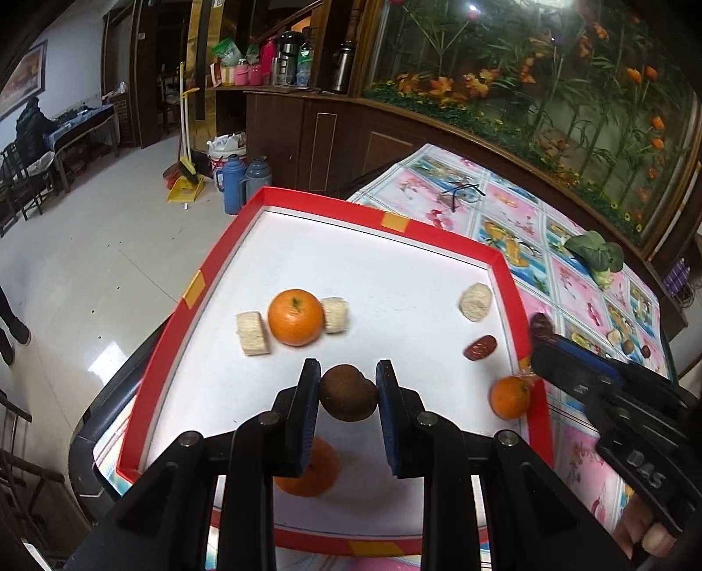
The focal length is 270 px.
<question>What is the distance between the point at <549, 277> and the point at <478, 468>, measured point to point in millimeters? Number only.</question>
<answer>359</answer>
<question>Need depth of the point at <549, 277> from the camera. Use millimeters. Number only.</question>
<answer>309</answer>
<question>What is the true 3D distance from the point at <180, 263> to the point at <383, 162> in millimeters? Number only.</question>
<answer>1163</answer>
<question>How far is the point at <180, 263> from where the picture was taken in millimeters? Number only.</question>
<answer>1194</answer>
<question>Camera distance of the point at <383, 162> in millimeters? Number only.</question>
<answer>1255</answer>
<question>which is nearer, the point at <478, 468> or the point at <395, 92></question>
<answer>point at <478, 468></answer>
